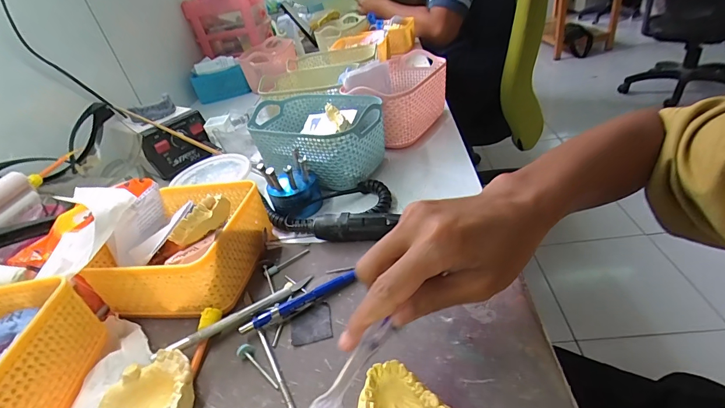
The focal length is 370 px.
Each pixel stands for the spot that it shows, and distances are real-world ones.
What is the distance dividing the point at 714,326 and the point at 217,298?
1450mm

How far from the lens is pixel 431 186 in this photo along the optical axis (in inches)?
17.36

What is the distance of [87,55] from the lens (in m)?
0.704

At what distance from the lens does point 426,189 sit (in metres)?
0.439

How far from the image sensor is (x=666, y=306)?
1.131m

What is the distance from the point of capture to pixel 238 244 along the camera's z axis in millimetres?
341

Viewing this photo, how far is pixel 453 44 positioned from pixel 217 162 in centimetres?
97.9

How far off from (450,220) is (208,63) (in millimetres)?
850

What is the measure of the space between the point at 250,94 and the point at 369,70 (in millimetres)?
478

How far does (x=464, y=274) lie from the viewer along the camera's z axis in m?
0.223

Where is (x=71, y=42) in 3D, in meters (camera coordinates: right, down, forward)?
(-0.540, -0.300, 0.686)

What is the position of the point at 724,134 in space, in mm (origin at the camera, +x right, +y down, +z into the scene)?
(289, -56, 295)

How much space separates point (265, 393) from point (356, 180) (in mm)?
259

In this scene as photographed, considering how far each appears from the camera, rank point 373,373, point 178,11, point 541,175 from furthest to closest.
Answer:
point 178,11 → point 541,175 → point 373,373

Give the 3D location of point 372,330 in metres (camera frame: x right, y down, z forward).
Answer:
(0.006, 0.073, 0.212)

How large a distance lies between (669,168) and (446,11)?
949mm

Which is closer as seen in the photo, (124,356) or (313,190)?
(124,356)

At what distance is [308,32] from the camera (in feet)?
4.159

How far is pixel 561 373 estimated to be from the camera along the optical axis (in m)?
0.239

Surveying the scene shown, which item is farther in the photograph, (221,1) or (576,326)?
(576,326)

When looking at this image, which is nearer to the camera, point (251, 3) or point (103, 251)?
point (103, 251)

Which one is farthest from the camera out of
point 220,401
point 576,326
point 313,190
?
point 576,326

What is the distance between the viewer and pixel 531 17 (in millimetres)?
1049
